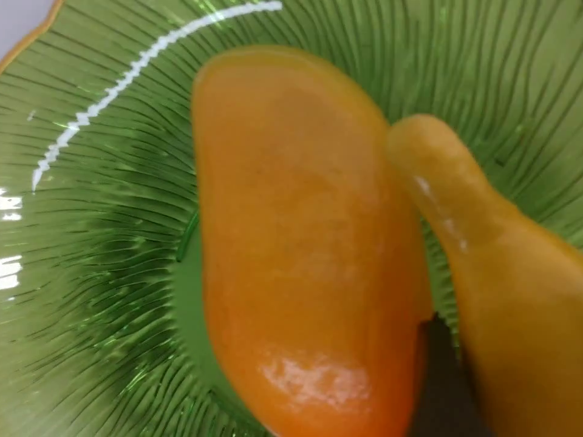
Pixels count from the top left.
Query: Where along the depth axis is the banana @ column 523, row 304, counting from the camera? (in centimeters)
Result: 9.8
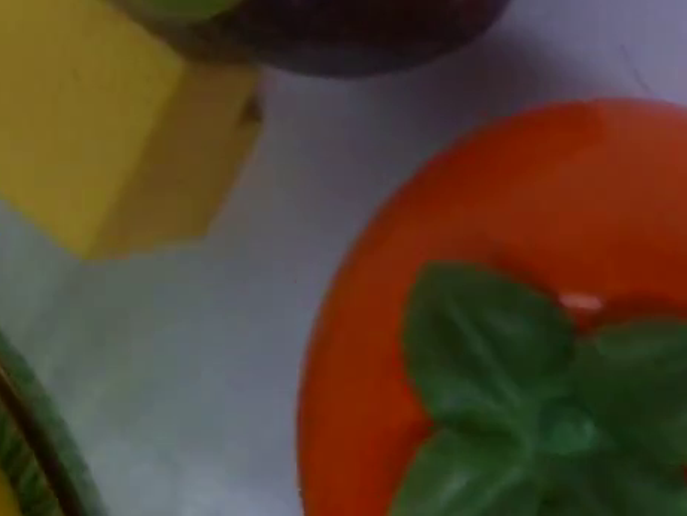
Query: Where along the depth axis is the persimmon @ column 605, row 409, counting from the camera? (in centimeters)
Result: 16.5
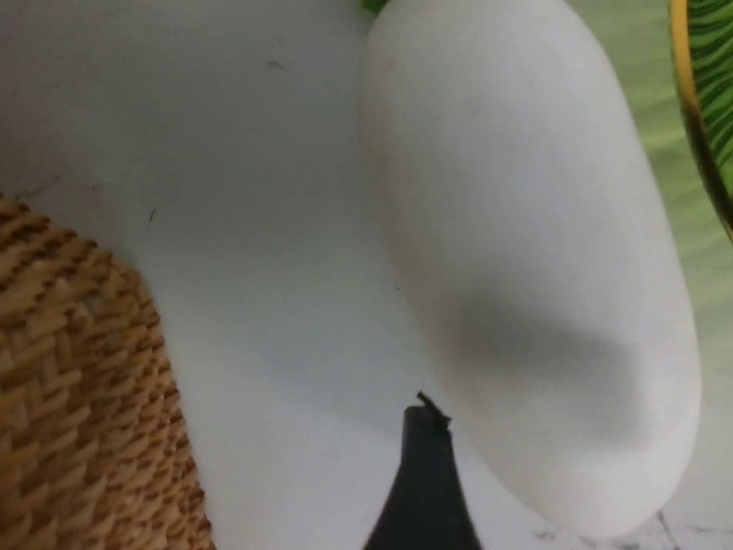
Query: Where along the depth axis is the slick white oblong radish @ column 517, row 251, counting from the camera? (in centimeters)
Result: 13.4
